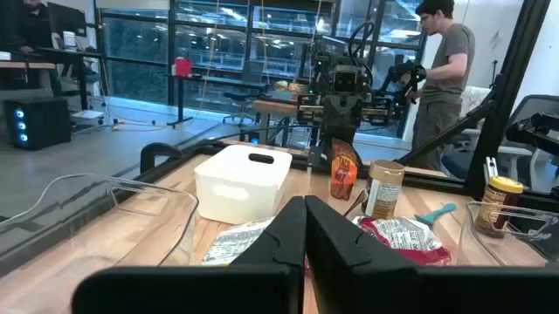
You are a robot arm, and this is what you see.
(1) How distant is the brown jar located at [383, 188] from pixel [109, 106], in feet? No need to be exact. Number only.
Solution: 17
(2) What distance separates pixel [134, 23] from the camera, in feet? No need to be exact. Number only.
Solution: 14
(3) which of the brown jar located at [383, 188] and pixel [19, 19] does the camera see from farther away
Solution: pixel [19, 19]
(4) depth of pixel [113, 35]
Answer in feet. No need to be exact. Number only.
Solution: 15
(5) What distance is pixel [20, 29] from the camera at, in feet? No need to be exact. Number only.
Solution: 10
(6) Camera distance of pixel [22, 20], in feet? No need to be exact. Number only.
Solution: 10
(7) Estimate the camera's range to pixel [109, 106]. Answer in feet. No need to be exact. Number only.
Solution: 15
